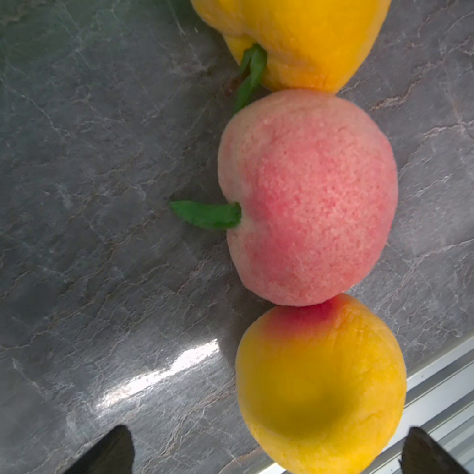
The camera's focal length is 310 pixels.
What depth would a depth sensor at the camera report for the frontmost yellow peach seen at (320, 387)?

0.113 m

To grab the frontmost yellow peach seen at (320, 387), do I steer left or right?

right

